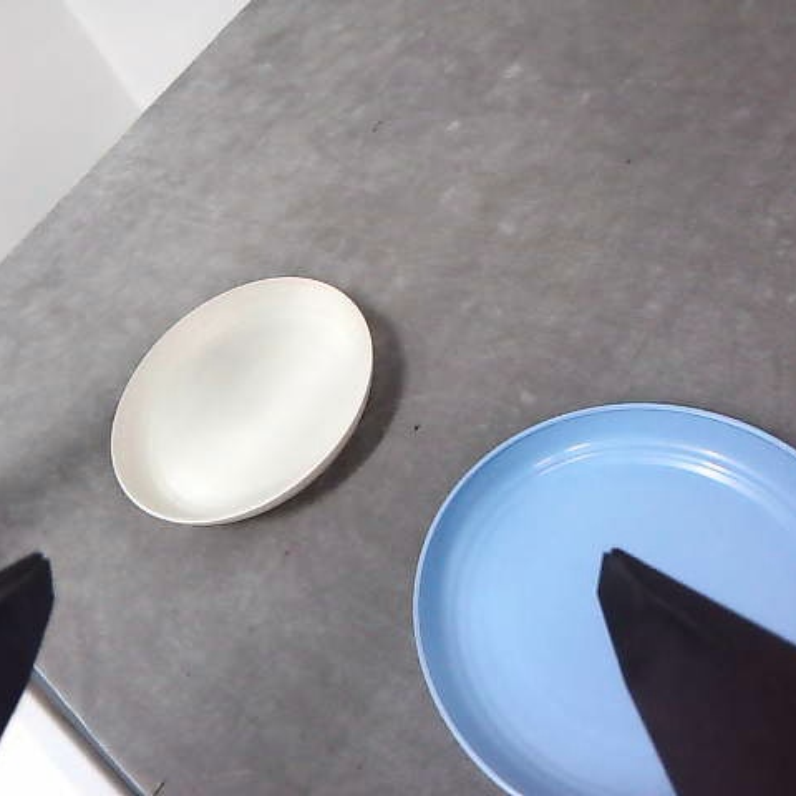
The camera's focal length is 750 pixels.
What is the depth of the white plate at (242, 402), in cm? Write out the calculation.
True size ≈ 19.5 cm
Opposite edges: (140, 505), (347, 298)
Size in pixels = sqrt((347 - 140)^2 + (505 - 298)^2) = 293 px
Distance from the camera = focal length * true size / size in pixels = 750 * 19.5 / 293 = 49.9 cm
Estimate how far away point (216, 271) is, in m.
0.64
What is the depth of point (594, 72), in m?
0.58
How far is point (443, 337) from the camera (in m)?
0.49
